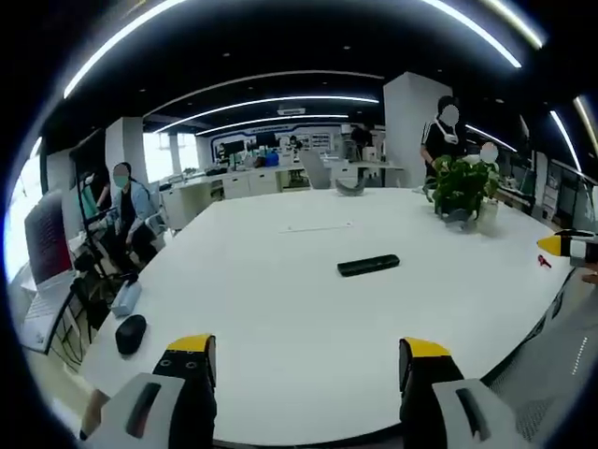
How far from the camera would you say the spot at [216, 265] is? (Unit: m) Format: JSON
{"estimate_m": 0.482}
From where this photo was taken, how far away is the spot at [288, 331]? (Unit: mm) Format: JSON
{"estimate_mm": 294}
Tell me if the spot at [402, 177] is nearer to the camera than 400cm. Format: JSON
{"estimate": true}
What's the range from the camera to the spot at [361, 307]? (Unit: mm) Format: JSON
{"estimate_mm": 333}
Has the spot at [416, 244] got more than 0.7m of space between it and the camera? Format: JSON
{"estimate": false}
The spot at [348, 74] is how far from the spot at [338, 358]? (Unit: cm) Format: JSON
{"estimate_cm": 427.9}
